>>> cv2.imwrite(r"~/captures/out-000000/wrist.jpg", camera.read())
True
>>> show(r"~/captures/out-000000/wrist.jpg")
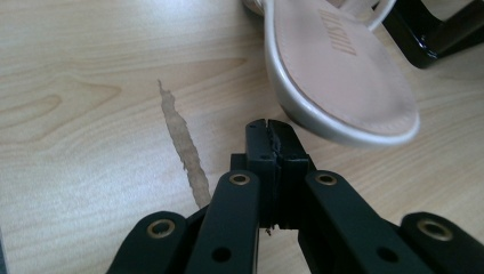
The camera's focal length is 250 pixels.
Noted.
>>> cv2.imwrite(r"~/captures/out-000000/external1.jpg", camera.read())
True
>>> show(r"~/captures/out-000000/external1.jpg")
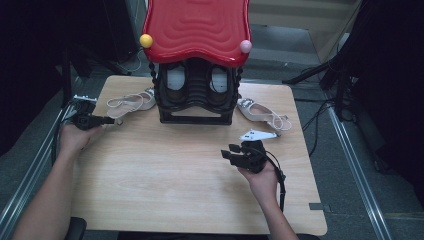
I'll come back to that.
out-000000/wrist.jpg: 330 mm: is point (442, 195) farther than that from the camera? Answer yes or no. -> No.
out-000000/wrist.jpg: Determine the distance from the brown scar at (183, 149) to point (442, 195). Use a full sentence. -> The direct distance between the brown scar at (183, 149) and point (442, 195) works out to 159 mm.
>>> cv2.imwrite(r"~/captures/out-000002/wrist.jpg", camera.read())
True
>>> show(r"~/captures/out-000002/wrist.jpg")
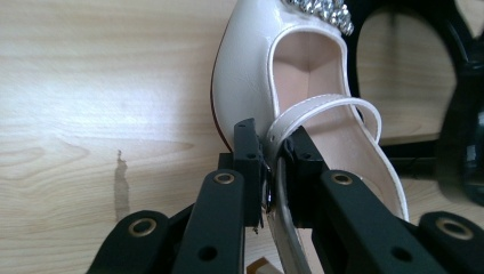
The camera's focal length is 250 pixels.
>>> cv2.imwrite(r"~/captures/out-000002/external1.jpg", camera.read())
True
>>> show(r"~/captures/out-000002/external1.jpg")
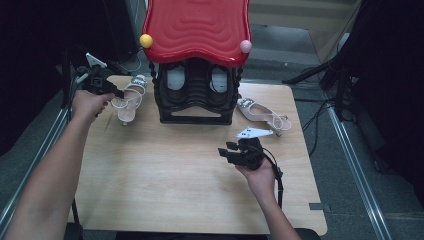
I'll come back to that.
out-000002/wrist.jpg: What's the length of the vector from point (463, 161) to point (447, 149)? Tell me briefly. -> The Euclidean distance from point (463, 161) to point (447, 149) measures 10 mm.
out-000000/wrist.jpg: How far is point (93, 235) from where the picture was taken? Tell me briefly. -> The scene depth at point (93, 235) is 97 mm.
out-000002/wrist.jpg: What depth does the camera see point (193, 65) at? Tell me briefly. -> The range from the camera to point (193, 65) is 200 mm.
